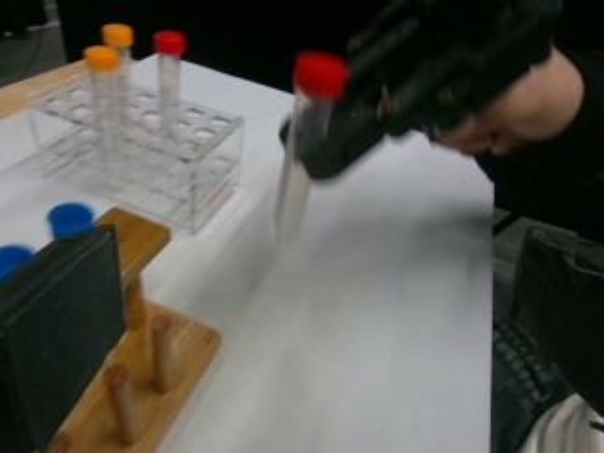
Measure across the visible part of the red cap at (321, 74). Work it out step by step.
Actual size ≈ 2.0 cm
Endpoints: (296, 69), (344, 79)
Size in the image = √((344 - 296)² + (79 - 69)²) = 49 px
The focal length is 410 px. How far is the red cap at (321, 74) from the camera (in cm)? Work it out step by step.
Distance from the camera = focal length · actual size / size in the image = 410 · 2.0 / 49 = 16.7 cm
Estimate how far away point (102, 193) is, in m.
0.353
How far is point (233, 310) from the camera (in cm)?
28.2
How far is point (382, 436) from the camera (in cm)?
22.9
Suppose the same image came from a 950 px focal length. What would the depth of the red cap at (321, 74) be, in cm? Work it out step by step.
Distance from the camera = focal length · actual size / size in the image = 950 · 2.0 / 49 = 38.8 cm
